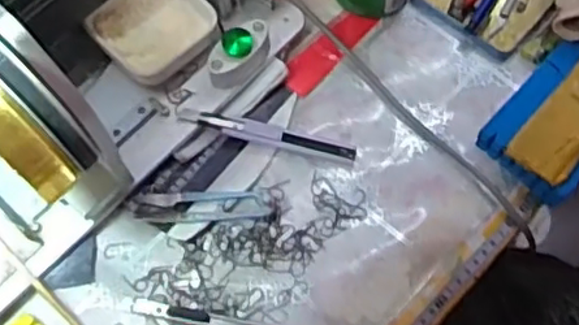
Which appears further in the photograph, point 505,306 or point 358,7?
point 505,306

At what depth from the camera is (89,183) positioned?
0.52 m

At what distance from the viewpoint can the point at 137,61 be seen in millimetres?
566

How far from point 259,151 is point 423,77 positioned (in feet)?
0.47

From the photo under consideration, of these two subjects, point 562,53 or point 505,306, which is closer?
point 562,53

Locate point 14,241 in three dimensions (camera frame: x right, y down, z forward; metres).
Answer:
(-0.189, 0.054, 0.531)

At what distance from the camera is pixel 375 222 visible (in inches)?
21.82

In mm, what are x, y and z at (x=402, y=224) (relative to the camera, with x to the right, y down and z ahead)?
(85, 46, 557)

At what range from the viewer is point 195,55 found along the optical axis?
57.0 centimetres

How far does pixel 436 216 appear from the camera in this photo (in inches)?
21.80

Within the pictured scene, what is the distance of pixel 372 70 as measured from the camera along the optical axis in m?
0.59

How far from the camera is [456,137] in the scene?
56.5 centimetres

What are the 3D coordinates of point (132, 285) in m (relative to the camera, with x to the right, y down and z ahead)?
(-0.111, 0.087, 0.543)

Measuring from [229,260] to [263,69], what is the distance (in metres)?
0.15

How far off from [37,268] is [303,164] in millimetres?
202

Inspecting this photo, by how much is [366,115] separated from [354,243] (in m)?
0.10

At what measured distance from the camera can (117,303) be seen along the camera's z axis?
0.54 metres

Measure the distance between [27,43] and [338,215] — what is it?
0.834 ft

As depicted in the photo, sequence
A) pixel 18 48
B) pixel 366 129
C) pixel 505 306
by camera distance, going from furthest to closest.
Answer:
pixel 505 306 → pixel 366 129 → pixel 18 48

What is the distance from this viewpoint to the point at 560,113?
54.2 centimetres

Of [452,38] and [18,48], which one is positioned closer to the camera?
[18,48]

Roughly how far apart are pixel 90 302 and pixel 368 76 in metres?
0.27

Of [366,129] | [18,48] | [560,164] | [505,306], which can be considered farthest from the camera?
[505,306]
